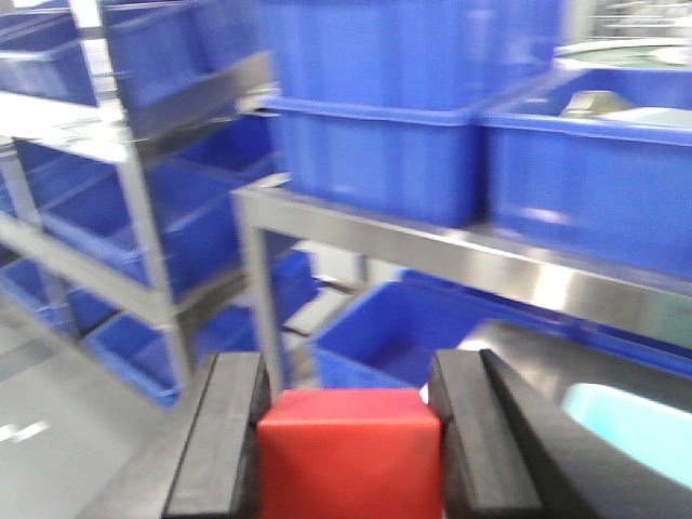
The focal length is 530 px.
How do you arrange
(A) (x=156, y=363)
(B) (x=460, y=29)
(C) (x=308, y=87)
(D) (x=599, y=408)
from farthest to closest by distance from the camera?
(A) (x=156, y=363) > (C) (x=308, y=87) > (B) (x=460, y=29) > (D) (x=599, y=408)

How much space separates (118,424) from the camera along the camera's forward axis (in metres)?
1.678

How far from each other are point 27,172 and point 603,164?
145.9cm

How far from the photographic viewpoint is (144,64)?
96.5cm

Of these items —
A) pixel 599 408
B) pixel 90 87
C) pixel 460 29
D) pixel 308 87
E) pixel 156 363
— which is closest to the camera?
pixel 599 408

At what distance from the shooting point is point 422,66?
2.276ft

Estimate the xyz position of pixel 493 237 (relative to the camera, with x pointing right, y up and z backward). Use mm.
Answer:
(197, 6, -719)

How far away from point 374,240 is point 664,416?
466 mm

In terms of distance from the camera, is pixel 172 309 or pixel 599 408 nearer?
pixel 599 408

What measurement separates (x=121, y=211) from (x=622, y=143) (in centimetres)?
127.1

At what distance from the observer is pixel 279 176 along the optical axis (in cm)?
95.1

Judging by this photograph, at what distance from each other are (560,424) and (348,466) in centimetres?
3.7

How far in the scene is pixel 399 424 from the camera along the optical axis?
96 millimetres

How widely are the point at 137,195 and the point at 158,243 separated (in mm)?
106

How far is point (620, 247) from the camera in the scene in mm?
645

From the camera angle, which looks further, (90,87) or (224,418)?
(90,87)

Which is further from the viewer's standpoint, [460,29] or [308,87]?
[308,87]

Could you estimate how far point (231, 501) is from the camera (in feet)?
0.236

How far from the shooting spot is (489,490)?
7.7 centimetres

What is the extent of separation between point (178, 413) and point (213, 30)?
3.597ft

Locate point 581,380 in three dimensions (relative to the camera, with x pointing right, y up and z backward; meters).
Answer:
(0.241, -0.143, -0.556)

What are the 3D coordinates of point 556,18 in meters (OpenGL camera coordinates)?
(0.328, 0.349, -0.846)

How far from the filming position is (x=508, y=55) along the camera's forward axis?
0.771m
